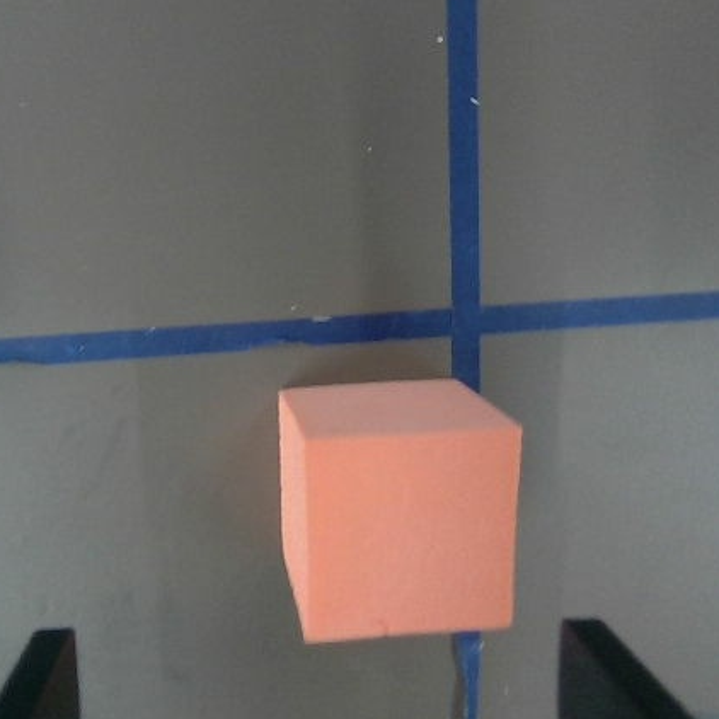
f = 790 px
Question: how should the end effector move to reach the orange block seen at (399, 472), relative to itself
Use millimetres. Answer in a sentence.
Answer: Using the gripper's own axes, the move from the fingertips to the orange block seen at (399, 472) is 28 mm to the right, 20 mm up and 60 mm forward.

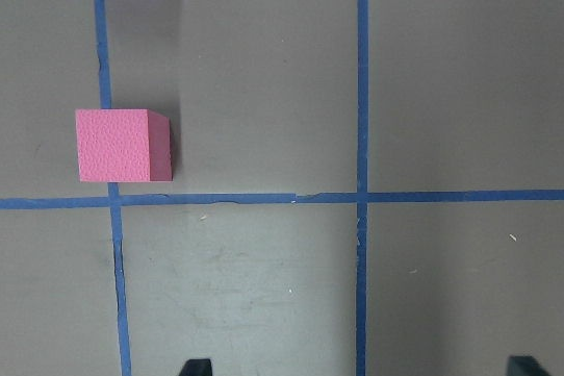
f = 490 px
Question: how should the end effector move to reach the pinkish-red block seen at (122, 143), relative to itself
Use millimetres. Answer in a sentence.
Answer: Using the gripper's own axes, the move from the fingertips to the pinkish-red block seen at (122, 143) is 186 mm to the left, 73 mm up and 263 mm forward.

